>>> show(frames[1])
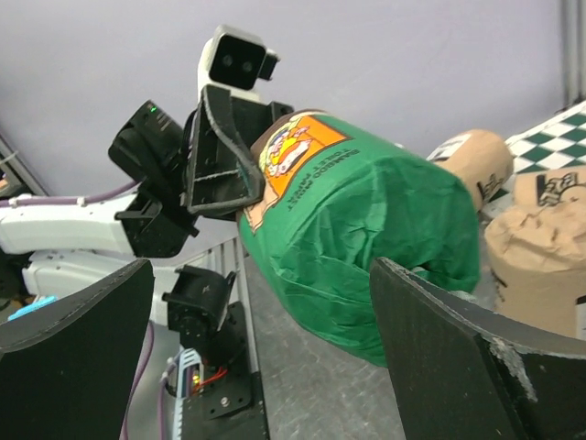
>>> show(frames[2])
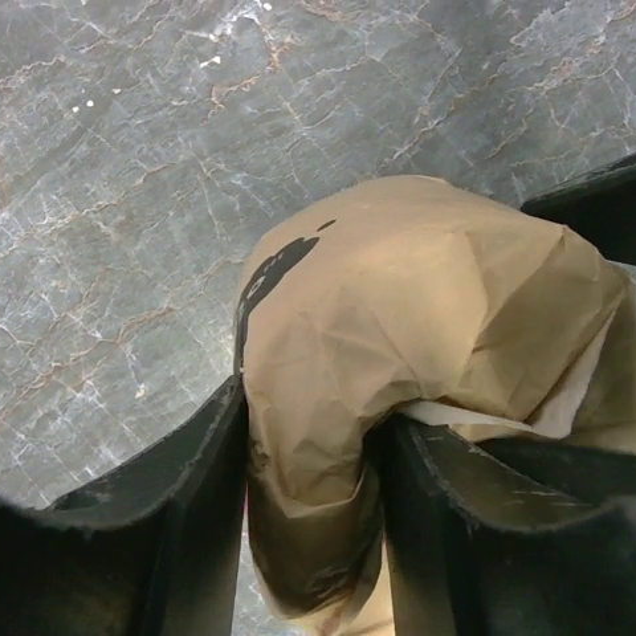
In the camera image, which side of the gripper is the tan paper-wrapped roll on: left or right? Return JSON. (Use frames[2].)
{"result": "right"}
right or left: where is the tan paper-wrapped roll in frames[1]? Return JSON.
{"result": "right"}
